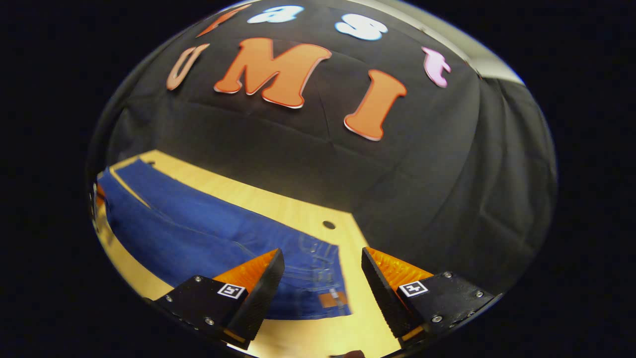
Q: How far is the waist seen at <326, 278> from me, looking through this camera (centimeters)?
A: Around 28.4 centimeters.
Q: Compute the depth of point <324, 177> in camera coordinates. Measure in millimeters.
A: About 545 millimeters from the camera.
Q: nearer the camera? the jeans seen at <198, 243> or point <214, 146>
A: The jeans seen at <198, 243>.
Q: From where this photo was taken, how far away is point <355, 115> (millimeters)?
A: Estimated at 432 millimeters.
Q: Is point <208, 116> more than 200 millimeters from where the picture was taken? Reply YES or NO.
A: YES
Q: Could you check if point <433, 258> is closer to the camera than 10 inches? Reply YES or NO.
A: NO
